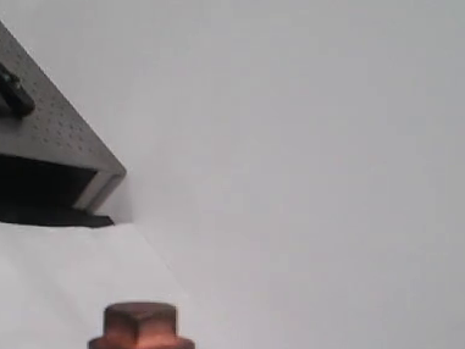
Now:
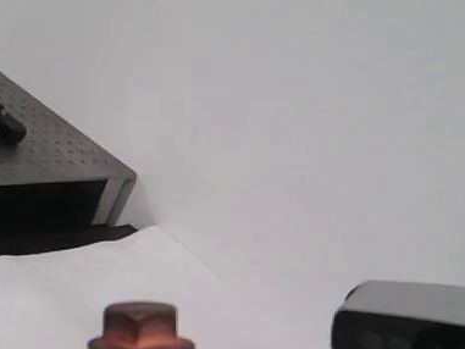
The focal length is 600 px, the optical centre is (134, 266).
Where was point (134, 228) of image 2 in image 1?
[112, 221]
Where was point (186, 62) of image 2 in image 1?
[196, 81]
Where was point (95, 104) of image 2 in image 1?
[103, 97]
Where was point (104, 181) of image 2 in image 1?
[94, 171]
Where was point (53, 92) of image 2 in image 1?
[65, 75]
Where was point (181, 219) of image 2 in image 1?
[158, 223]
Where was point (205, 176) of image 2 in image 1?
[190, 190]
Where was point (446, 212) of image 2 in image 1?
[393, 274]
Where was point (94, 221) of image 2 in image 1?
[75, 205]
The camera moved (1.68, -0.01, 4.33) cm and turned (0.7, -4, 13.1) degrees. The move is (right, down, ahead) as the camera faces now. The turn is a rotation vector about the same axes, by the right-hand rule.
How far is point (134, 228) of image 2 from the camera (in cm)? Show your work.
In image 1: (112, 221)
Lens distortion: small
Corrected for the turn = (112, 221) rotated by (-0.7, 4, -13.1) degrees = (145, 230)
Shift in x = 145 - 134 = 11 px
Pixels from centre = 145 - 134 = 11 px
Depth = (focal length * move right - pixels from centre * move ahead) / shift = (600 * 1.68 - 11 * 4.33) / 11 = (1008 - 47.63) / 11 = 960.37 / 11 = 87.3 cm
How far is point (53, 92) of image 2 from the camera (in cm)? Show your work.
In image 1: (65, 75)
Lens distortion: small
Corrected for the turn = (65, 75) rotated by (-0.7, 4, -13.1) degrees = (67, 100)
Shift in x = 67 - 53 = 14 px
Pixels from centre = 67 - 134 = -67 px
Depth = (focal length * move right - pixels from centre * move ahead) / shift = (600 * 1.68 - (-67) * 4.33) / 14 = (1008 - (-290.11)) / 14 = 1298.11 / 14 = 92.7 cm
